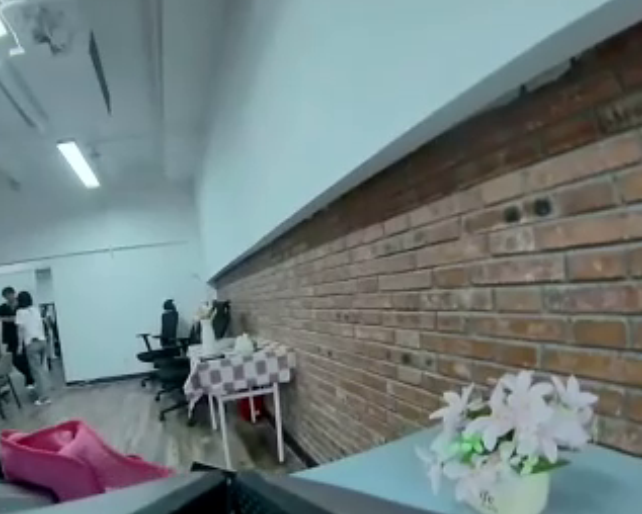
Please tell me the depth of the surface at (440, 373) as seen from the camera. Round it.
0.8 metres.
I need to know: is the surface at (483, 284) over 2 metres from the camera?
No.
what depth is the surface at (217, 365) at
Round it.
1.5 metres.
0.7 metres — is the surface at (290, 375) closer than that to the camera?
No.
What's the z-distance of the surface at (138, 164) from the camera? Round it.
3.6 metres.
Could you estimate how far the surface at (167, 304) is from the camera? Round it.
3.7 metres.
So how far away from us is the surface at (75, 211) in this picture? Round it.
3.4 metres.
